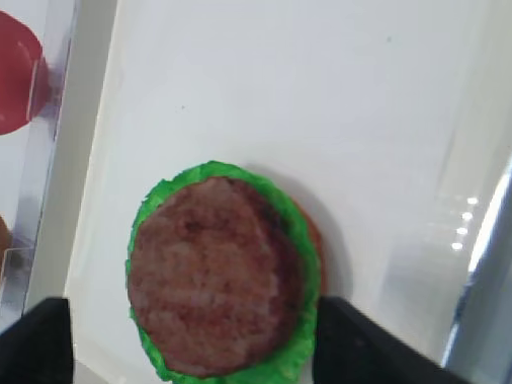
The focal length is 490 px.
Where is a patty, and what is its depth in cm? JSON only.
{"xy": [217, 289], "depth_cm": 21.5}
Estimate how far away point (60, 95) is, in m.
0.320
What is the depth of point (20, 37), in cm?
32.7
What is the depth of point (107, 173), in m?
0.326
